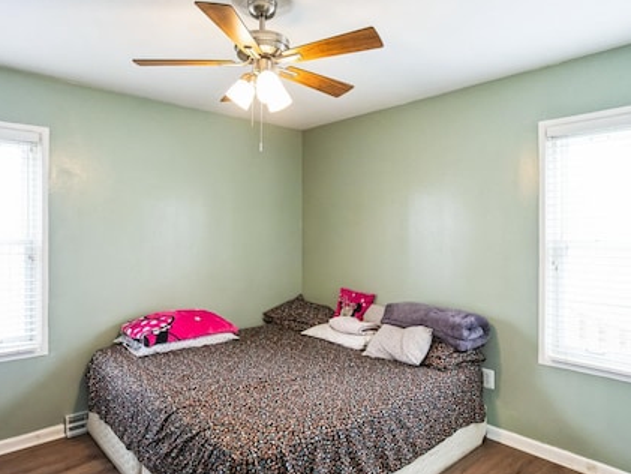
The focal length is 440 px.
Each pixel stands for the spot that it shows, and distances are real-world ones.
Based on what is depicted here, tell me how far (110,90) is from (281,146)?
1645mm

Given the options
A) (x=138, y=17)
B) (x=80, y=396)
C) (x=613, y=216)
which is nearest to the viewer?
(x=138, y=17)

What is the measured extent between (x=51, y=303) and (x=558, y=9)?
3.44 metres

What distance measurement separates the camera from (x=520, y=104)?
2949mm

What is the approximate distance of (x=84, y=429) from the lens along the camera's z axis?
3.09 metres

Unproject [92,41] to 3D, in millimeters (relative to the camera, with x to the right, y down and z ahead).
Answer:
(-1229, -1072, 2410)

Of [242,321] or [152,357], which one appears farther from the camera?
[242,321]

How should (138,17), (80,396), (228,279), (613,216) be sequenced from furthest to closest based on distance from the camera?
(228,279) > (80,396) > (613,216) > (138,17)

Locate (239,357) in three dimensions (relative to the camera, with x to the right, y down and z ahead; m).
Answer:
(-0.54, 0.84, 3.06)

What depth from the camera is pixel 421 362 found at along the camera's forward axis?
9.40 feet

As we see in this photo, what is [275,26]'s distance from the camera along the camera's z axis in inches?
88.8

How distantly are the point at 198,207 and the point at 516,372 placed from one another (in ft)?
8.95

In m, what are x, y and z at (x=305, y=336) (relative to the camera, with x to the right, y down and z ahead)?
(-0.09, 0.84, 3.69)

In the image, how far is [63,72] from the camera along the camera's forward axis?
2.87 metres

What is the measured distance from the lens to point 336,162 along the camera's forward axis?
4.17m

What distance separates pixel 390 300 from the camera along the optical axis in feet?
12.1

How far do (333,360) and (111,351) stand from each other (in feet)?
5.09

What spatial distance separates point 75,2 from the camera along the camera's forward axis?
1998mm

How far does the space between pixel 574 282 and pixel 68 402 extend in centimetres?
345

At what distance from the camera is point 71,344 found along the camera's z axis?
308 cm

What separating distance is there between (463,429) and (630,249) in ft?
4.78

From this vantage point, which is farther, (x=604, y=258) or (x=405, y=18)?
(x=604, y=258)

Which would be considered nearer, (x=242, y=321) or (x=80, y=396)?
(x=80, y=396)
